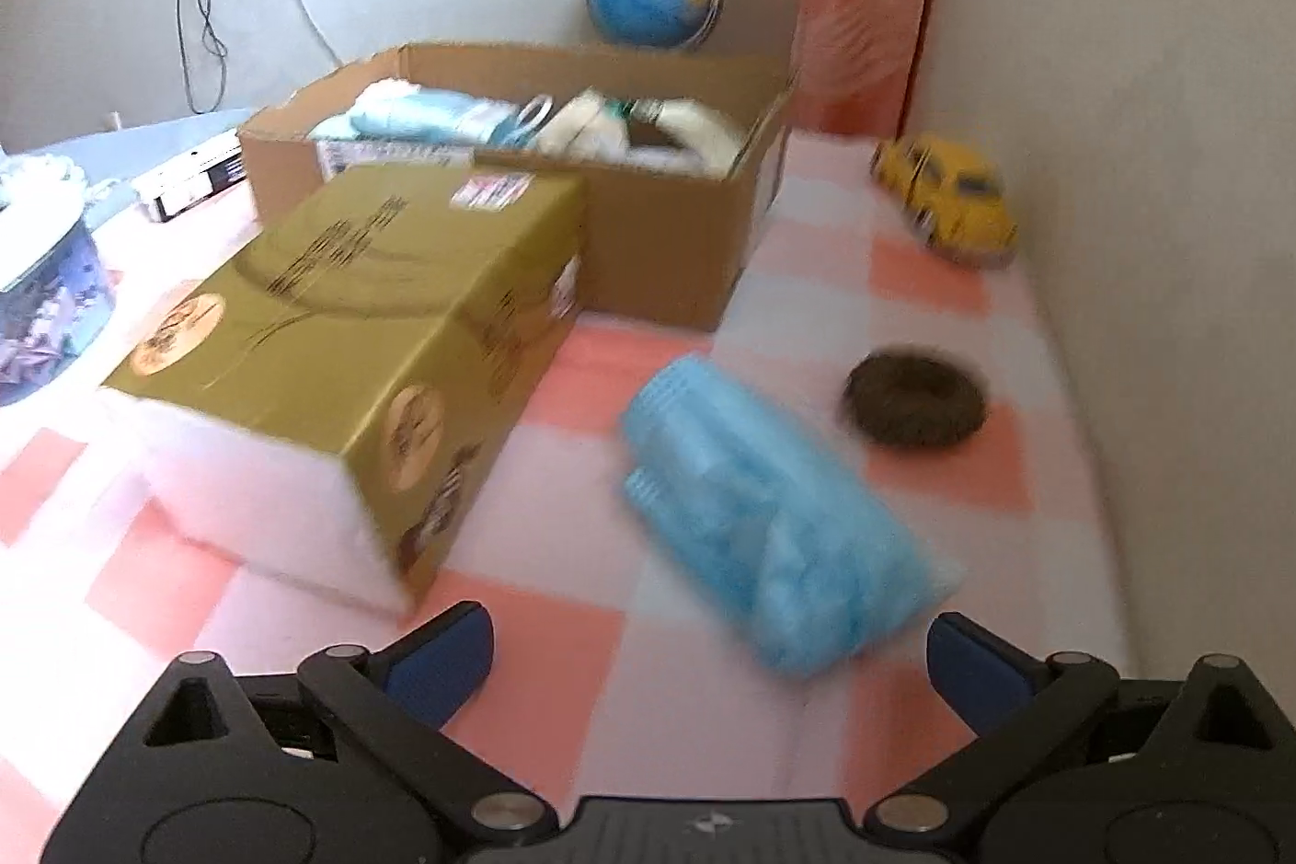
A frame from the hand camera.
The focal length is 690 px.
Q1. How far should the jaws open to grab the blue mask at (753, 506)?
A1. 1.8 inches.

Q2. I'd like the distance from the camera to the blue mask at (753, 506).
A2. 6.0 inches.

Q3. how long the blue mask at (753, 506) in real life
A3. 3.3 inches.

